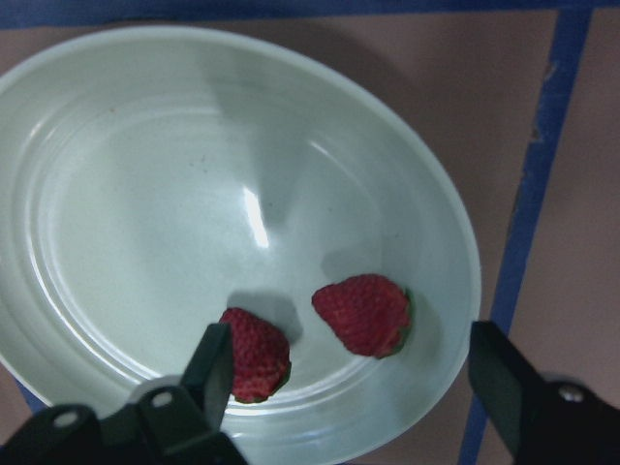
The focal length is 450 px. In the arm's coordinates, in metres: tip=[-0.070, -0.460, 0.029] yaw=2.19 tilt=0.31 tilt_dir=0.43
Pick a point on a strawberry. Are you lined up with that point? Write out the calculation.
Strawberry: pixel (364, 309)
Spot straight below the gripper: (350, 328)
Error right in the picture: about 0.005 m
Error up in the picture: about 0.007 m
Picture right, in the arm's axes = (cos(yaw), sin(yaw)) = (cos(2.19), sin(2.19)) = (-0.580, 0.814)
Picture up, in the arm's axes = (-sin(yaw), cos(yaw)) = (-0.814, -0.580)
Move = error right * picture right + error up * picture up = 0.005 * (-0.580, 0.814) + 0.007 * (-0.814, -0.580) = (-0.009, 0.000) m
New position = tip + move = (-0.070, -0.460) + (-0.009, 0.000) = (-0.079, -0.460) m
Length of the move = sqrt((-0.009)^2 + 0.000^2) = 0.009 m
Lined up (within 0.02 m)? 0.009 < 0.02, so yes
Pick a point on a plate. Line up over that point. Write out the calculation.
Plate: pixel (195, 171)
Spot straight below the gripper: (350, 328)
Error right in the picture: about -0.055 m
Error up in the picture: about 0.054 m
Picture right, in the arm's axes = (cos(yaw), sin(yaw)) = (cos(2.19), sin(2.19)) = (-0.580, 0.814)
Picture up, in the arm's axes = (-sin(yaw), cos(yaw)) = (-0.814, -0.580)
Move = error right * picture right + error up * picture up = -0.055 * (-0.580, 0.814) + 0.054 * (-0.814, -0.580) = (-0.012, -0.076) m
New position = tip + move = (-0.070, -0.460) + (-0.012, -0.076) = (-0.082, -0.536) m
Length of the move = sqrt((-0.012)^2 + (-0.076)^2) = 0.077 m
Lined up before the move (within 0.02 m)? 0.077 >= 0.02, so no
